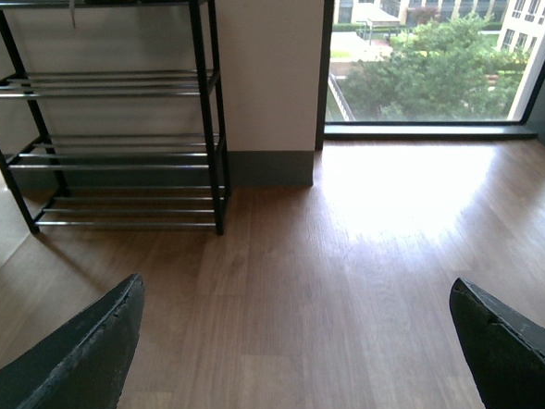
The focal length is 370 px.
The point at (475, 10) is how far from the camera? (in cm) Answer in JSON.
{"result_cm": 121}
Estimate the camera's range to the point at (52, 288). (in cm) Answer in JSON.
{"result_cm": 77}
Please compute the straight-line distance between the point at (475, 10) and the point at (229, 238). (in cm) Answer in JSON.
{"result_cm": 110}
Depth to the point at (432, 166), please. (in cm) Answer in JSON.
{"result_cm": 125}
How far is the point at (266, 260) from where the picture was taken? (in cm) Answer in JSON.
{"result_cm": 85}
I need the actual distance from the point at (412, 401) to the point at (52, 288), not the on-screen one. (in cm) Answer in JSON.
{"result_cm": 73}
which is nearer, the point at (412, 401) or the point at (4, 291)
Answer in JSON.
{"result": "point at (412, 401)"}
